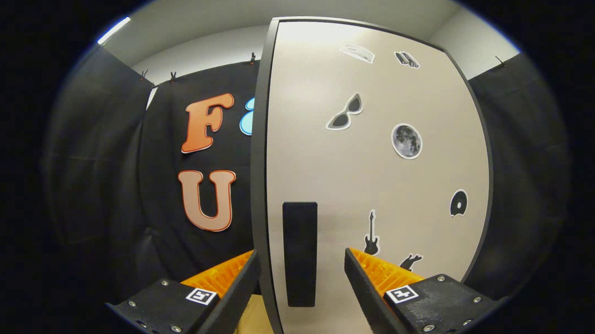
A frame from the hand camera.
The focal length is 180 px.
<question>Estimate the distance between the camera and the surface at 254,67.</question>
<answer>Depth: 74.0 cm.</answer>
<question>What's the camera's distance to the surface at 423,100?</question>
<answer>It's about 19.2 cm away.</answer>
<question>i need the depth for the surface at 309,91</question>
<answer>20.8 cm from the camera.</answer>
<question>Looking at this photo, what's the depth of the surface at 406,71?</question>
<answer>The surface at 406,71 sits about 19.8 cm away.</answer>
